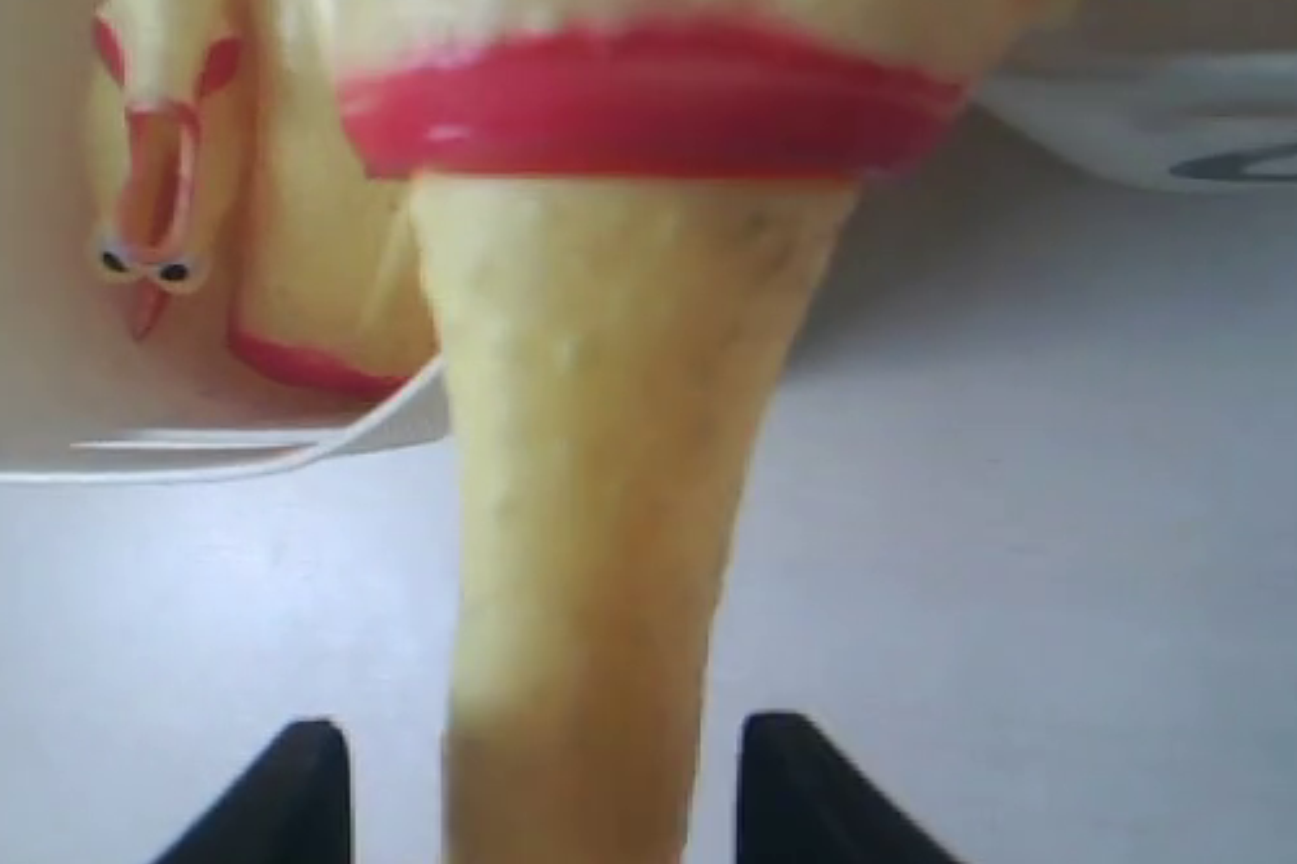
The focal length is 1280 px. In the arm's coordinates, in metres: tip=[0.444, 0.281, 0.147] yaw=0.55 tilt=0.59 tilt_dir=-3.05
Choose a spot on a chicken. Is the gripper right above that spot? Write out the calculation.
Chicken: at (636, 105)
Going straight down, the gripper lands at: (539, 806)
Gap right in the image ≈ 0.014 m
Gap up in the image ≈ 0.062 m
Image right, in the arm's axes = (cos(yaw), sin(yaw)) = (cos(0.55), sin(0.55)) = (0.853, 0.523)
Image up, in the arm's axes = (-sin(yaw), cos(yaw)) = (-0.523, 0.853)
Move = gap right × image right + gap up × image up = 0.014 × (0.853, 0.523) + 0.062 × (-0.523, 0.853) = (-0.020, 0.060) m
New position = tip + move = (0.444, 0.281) + (-0.020, 0.060) = (0.424, 0.341) m
Distance to move = √((-0.020)² + 0.060²) = 0.063 m
Lined up (within 0.02 m)? 0.063 ≥ 0.02, so no
